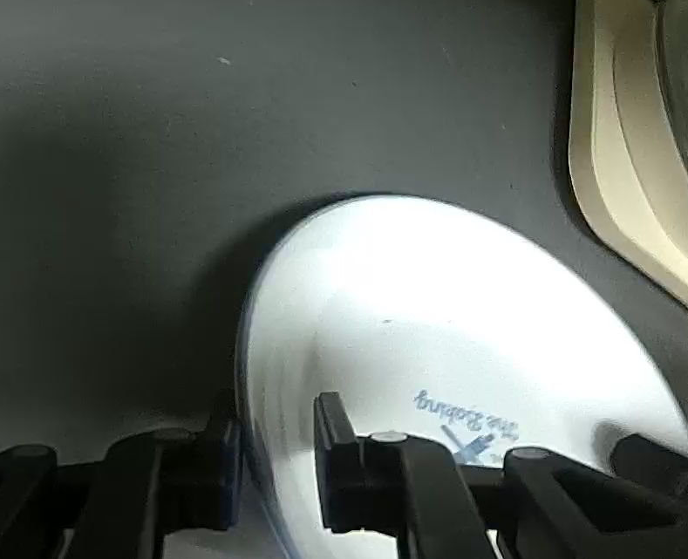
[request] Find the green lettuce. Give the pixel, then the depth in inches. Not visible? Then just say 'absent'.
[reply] absent
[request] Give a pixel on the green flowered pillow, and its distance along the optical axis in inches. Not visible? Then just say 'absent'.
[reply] absent
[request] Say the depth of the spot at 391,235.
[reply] About 7.9 inches
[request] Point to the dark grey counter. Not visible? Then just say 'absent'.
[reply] 10,38
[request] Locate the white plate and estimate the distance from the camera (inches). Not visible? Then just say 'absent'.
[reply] 428,316, 8.2 inches
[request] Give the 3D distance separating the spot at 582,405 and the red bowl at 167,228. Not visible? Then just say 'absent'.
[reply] absent
